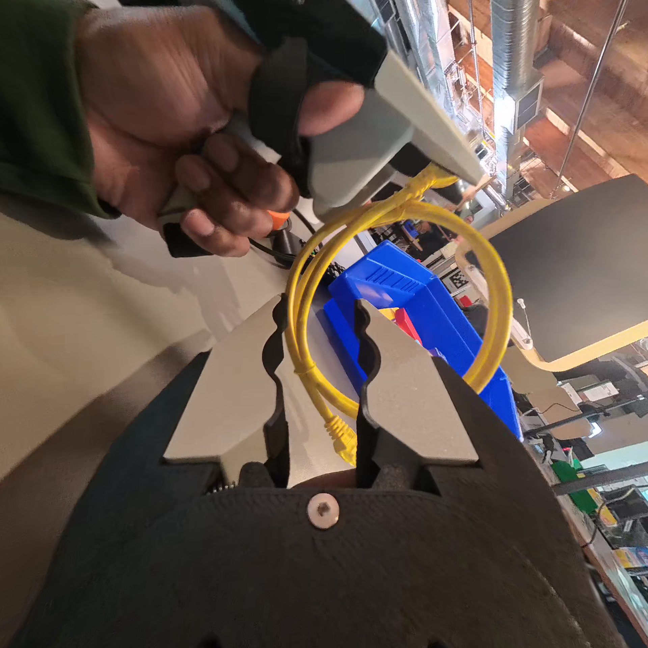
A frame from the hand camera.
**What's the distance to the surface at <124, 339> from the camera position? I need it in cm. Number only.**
13.8

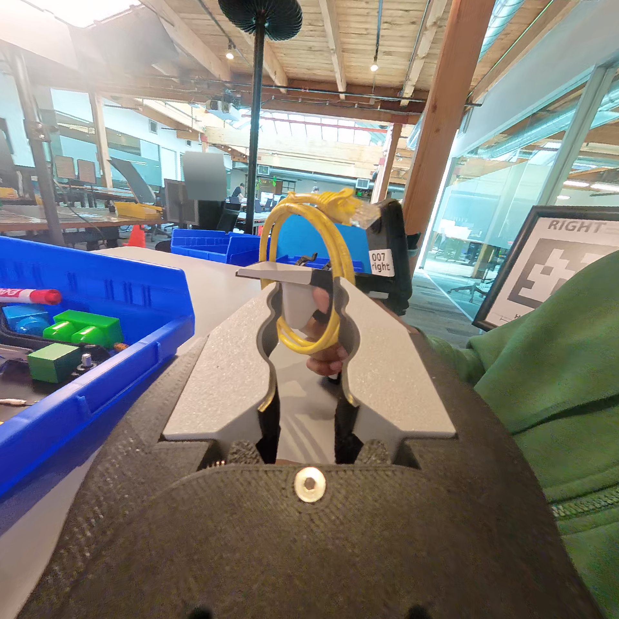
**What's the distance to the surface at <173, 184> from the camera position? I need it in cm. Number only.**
193.6

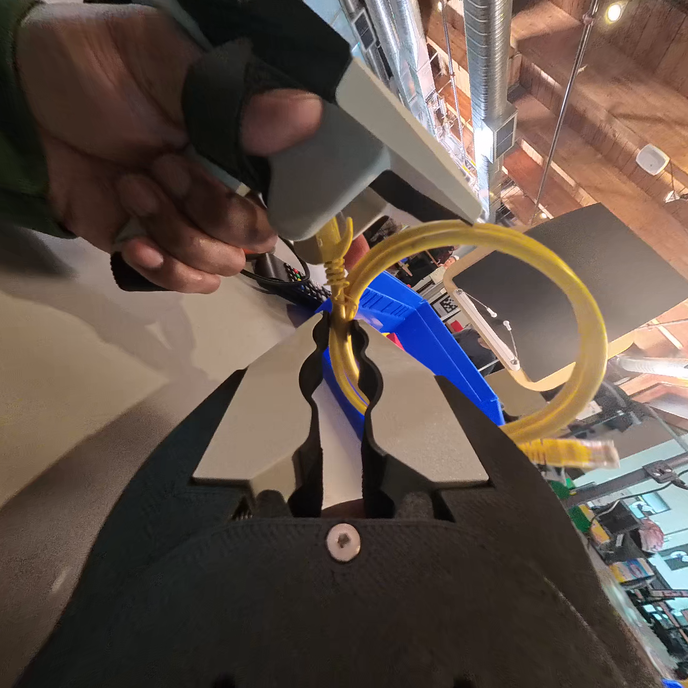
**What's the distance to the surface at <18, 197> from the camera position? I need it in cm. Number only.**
11.7

